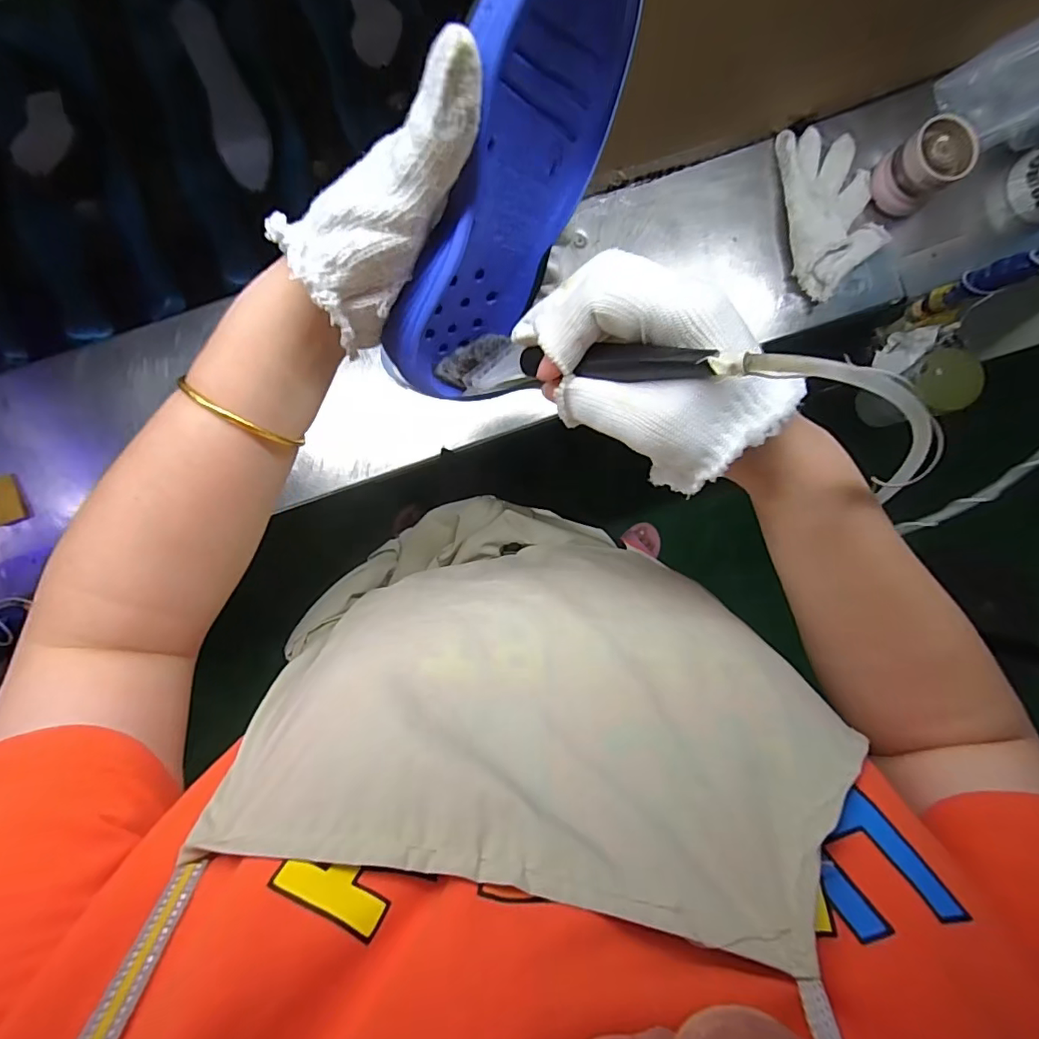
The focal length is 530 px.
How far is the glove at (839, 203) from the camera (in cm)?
58.7
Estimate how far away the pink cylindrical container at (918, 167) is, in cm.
55.9
